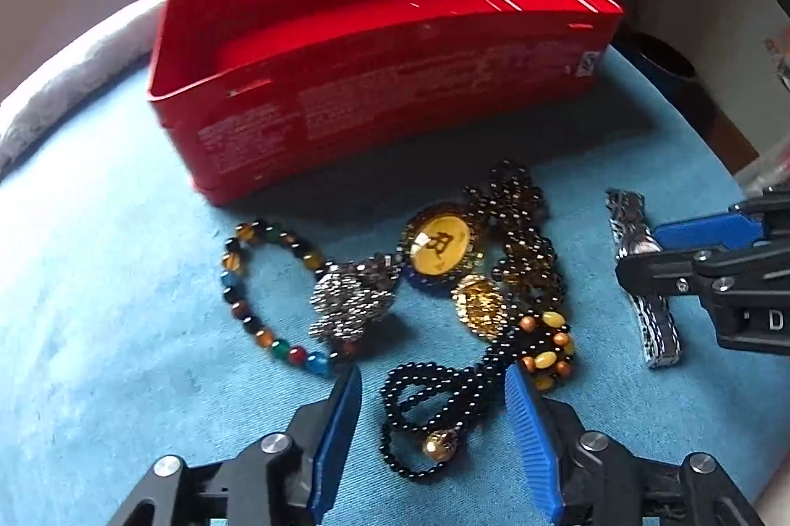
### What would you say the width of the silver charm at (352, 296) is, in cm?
About 2.9 centimetres across.

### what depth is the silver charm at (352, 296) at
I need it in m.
0.133 metres from the camera.

